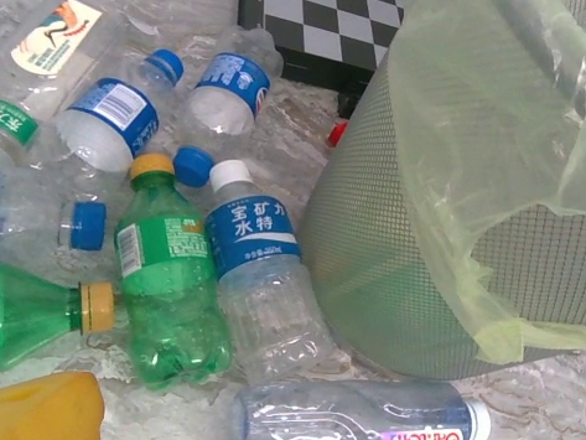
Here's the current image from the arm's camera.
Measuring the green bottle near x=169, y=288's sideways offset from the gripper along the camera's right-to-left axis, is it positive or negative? positive
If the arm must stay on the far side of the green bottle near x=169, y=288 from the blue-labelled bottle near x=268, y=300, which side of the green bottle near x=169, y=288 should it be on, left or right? left
